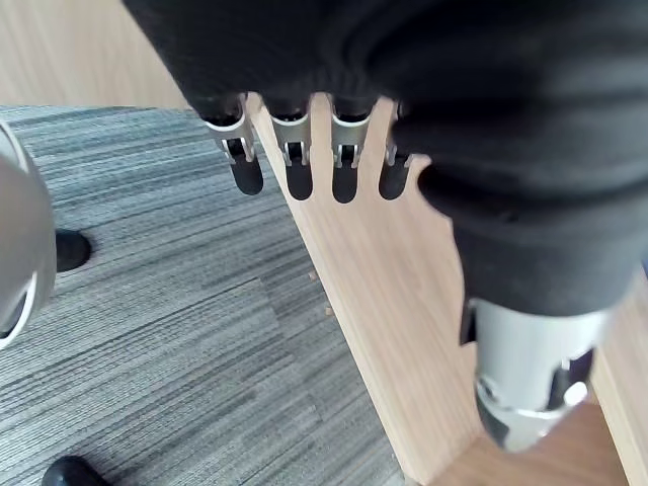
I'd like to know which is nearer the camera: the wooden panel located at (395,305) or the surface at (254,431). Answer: surface at (254,431)
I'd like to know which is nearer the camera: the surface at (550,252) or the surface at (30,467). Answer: surface at (550,252)
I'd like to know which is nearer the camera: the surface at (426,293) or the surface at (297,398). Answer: surface at (297,398)
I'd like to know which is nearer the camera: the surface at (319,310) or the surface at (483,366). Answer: surface at (483,366)
